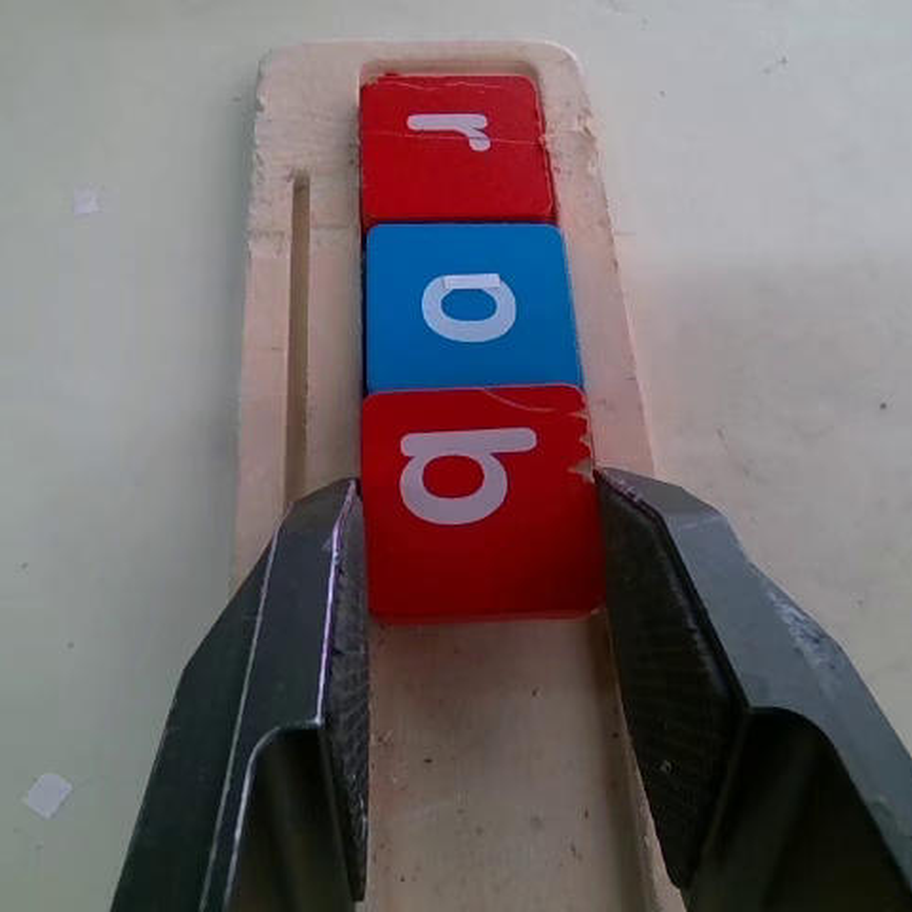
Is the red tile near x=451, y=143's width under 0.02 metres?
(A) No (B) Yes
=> A
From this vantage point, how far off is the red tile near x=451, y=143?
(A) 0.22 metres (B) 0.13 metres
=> B
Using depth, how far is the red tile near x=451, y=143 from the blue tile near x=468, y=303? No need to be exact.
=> 0.03 metres
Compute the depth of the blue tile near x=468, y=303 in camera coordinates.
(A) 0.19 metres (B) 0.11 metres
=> B
